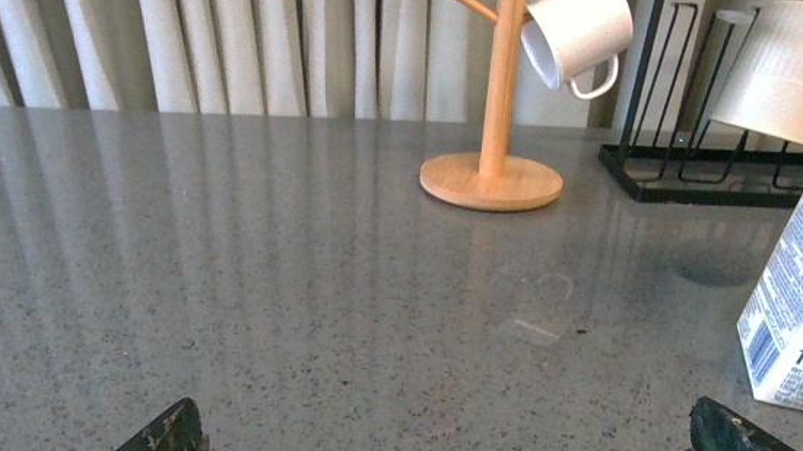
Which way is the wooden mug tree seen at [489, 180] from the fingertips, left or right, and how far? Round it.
8 centimeters to the right
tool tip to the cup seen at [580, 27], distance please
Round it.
42 centimeters
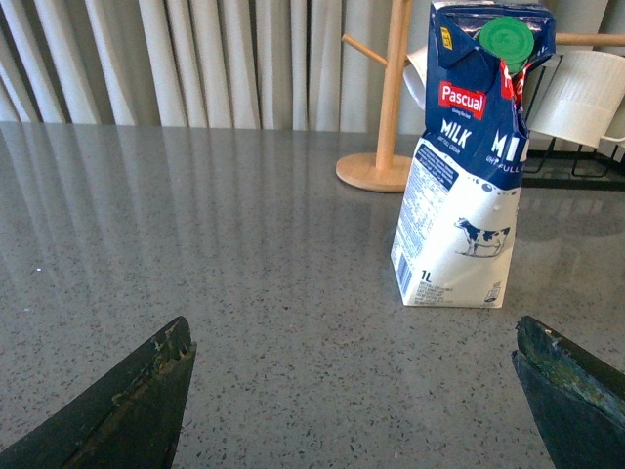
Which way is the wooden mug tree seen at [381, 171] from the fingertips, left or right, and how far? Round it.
8 centimeters to the right
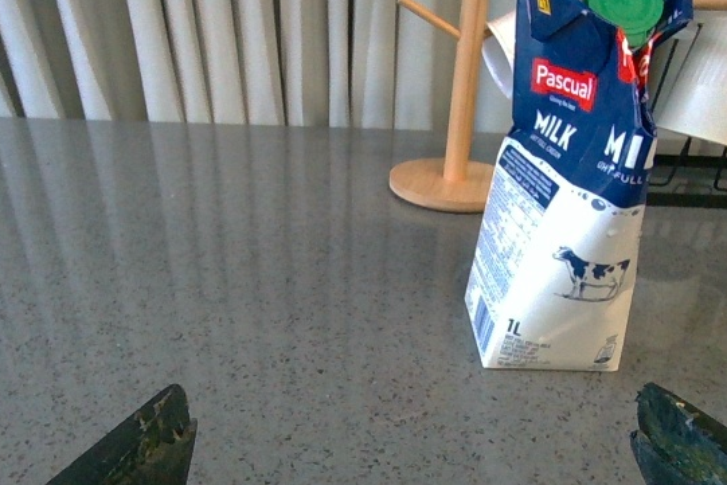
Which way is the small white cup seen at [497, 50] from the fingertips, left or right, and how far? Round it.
12 centimeters to the right
